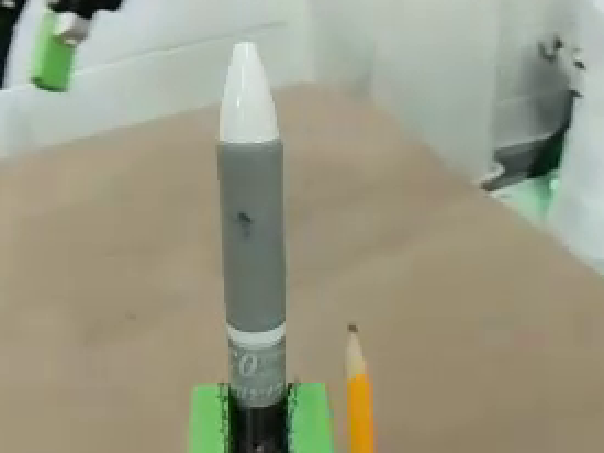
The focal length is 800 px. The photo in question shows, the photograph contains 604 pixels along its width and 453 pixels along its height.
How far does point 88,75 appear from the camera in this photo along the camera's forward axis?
156.5 cm

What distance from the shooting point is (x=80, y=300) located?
51.7 cm

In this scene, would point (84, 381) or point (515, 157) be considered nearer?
point (84, 381)

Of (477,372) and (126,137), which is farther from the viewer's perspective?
(126,137)

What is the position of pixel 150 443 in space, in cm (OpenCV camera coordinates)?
(-7.9, 11.5, 40.6)

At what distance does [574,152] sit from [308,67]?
3.539 feet

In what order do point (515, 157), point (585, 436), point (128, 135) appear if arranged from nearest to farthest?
point (585, 436) → point (128, 135) → point (515, 157)

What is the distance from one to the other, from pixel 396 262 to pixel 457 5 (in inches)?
55.42

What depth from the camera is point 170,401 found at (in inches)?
17.08

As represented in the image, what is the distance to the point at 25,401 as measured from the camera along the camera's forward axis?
435 mm

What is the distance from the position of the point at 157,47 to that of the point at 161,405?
127.3cm

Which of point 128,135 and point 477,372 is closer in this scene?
point 477,372

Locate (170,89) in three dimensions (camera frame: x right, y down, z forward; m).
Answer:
(-0.276, -0.290, 1.647)

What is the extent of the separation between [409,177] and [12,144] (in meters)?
1.159

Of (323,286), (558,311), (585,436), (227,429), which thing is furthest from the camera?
(323,286)

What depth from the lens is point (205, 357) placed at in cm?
46.3

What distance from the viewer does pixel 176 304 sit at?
0.509 meters

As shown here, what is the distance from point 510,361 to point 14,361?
0.299m

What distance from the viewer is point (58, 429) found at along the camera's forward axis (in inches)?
16.42

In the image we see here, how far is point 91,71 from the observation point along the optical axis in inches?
61.47

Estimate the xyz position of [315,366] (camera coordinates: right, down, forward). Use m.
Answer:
(0.008, 0.080, 0.452)

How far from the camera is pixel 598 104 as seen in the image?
0.686 m

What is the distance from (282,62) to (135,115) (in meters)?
0.343
